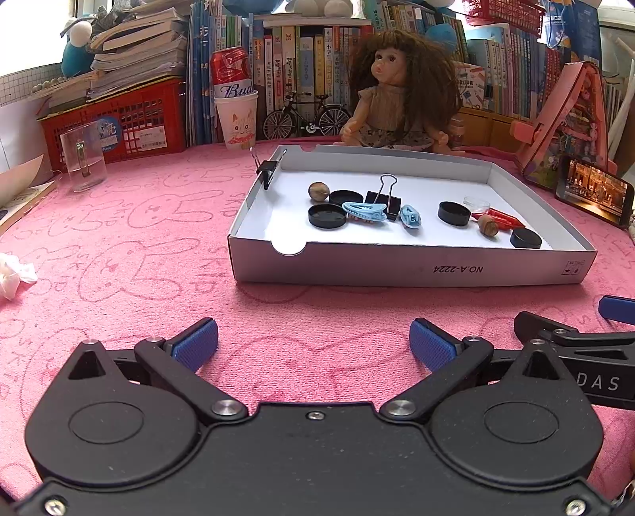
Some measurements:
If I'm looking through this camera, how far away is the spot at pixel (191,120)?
~50.1cm
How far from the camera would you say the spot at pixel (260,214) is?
~24.3cm
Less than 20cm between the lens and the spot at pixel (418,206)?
no
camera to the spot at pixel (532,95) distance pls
~50.0cm
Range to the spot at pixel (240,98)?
~42.5cm
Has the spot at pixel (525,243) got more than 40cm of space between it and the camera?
no
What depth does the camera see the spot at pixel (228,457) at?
~4.4cm
